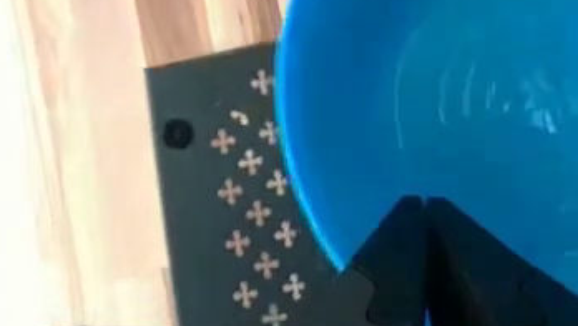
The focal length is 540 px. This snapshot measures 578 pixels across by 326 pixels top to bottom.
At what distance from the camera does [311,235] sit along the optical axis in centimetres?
16.6

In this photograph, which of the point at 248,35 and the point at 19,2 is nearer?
the point at 248,35

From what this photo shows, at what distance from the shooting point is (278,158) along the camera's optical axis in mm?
171

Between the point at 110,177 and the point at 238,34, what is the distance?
11.4cm

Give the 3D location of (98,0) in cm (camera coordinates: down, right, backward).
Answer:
(-10.2, -11.8, -35.7)

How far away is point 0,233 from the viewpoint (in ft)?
1.188

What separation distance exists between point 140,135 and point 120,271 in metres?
0.080

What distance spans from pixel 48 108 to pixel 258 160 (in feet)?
0.769

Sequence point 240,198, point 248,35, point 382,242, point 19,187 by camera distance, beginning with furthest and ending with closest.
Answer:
point 19,187 > point 248,35 > point 240,198 > point 382,242

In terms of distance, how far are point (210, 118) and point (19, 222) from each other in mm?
231

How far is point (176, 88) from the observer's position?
7.25 inches

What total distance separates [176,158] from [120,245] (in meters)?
0.175

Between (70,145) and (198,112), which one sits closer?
(198,112)

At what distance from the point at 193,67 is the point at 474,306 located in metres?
0.136

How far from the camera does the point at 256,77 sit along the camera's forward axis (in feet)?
0.575

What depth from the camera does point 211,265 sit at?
0.582ft

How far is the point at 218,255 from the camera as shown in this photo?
6.95 inches

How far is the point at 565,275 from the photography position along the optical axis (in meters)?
0.133

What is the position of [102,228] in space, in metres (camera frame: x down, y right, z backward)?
(0.038, -0.108, -0.343)

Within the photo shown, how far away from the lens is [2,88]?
1.217ft

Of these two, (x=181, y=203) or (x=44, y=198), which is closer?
(x=181, y=203)

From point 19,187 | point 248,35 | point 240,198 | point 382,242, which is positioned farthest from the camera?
point 19,187

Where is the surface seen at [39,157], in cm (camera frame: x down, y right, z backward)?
(-0.4, -15.0, -35.9)
